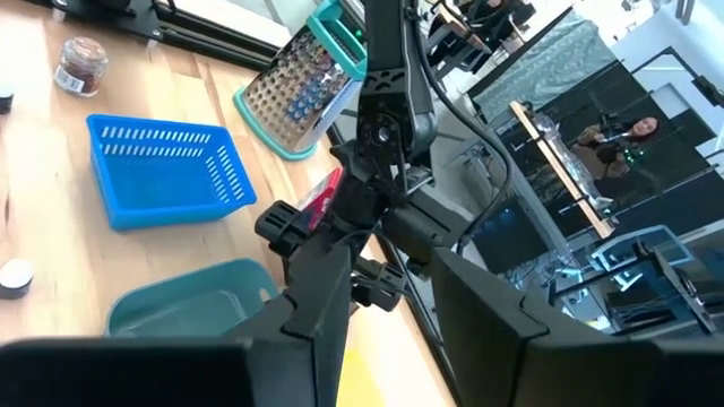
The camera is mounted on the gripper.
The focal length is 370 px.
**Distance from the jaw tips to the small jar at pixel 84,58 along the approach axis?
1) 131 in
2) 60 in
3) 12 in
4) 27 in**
3) 12 in

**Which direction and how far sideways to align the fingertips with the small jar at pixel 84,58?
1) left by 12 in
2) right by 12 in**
1) left by 12 in

